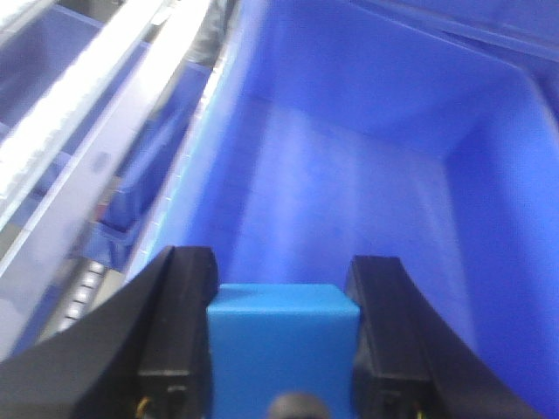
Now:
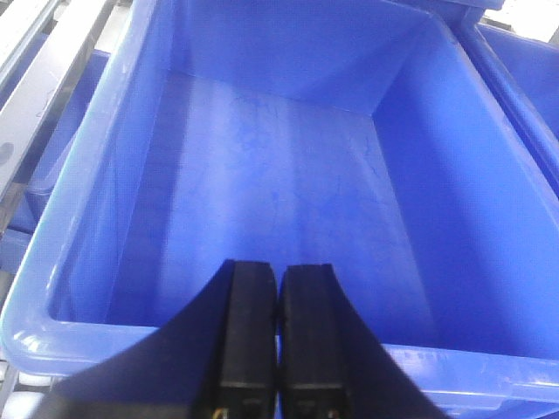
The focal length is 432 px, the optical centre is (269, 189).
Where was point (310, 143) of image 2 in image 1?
[376, 181]
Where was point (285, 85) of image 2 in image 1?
[358, 120]
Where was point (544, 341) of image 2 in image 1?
out of view
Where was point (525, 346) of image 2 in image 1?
out of view
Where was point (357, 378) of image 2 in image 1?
on the gripper
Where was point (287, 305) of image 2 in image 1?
on the gripper
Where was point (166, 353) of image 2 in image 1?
on the gripper
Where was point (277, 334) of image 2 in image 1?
on the gripper
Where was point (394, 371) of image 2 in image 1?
on the gripper
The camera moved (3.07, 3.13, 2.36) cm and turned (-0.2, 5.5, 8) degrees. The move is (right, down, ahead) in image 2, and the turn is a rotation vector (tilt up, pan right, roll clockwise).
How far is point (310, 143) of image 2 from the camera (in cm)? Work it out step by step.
Match in image 1: (376, 181)
Lens distortion: small
Corrected for the turn = (376, 181) rotated by (0.2, -5.5, -8) degrees = (331, 168)
Disparity in y = 168 − 143 = 25 px
Pixels from centre = 168 − 189 = -21 px
Depth = (focal length × move down − pixels from centre × move ahead) / disparity = (432 × 3.13 − (-21) × 2.36) / 25 = (1352.16 − (-49.56)) / 25 = 1401.72 / 25 = 56.1 cm
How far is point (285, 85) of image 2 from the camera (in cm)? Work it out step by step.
Match in image 1: (358, 120)
Lens distortion: small
Corrected for the turn = (358, 120) rotated by (0.2, -5.5, -8) degrees = (305, 111)
Disparity in y = 111 − 85 = 26 px
Pixels from centre = 111 − 189 = -78 px
Depth = (focal length × move down − pixels from centre × move ahead) / disparity = (432 × 3.13 − (-78) × 2.36) / 26 = (1352.16 − (-184.08)) / 26 = 1536.24 / 26 = 59.1 cm
